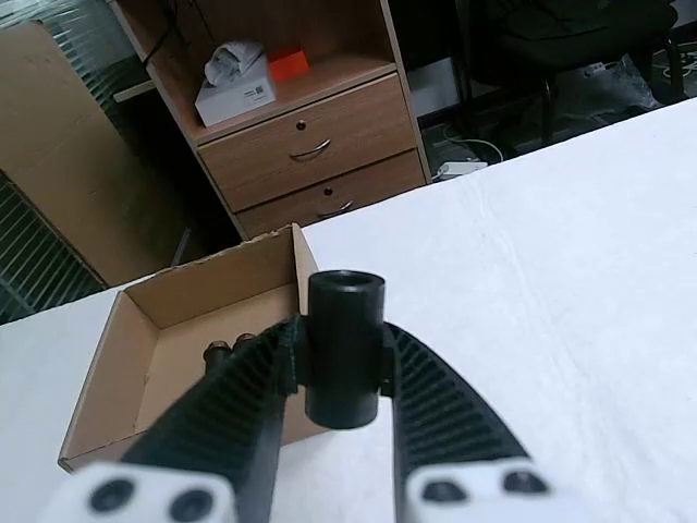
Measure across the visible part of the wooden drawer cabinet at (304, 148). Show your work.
True span ≈ 39.5 cm
Opposite edges: (217, 182), (405, 110)
Span in pixels = √((405 - 217)² + (182 - 110)²) = 201 px
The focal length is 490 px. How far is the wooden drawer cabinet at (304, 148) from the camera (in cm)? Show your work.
Distance = focal length × true span / span in pixels = 490 × 39.5 / 201 = 96.3 cm
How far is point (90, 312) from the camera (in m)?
0.449
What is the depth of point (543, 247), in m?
0.319
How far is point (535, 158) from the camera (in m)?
0.392
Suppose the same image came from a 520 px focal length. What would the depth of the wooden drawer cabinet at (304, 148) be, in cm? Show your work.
Distance = focal length × true span / span in pixels = 520 × 39.5 / 201 = 102.2 cm
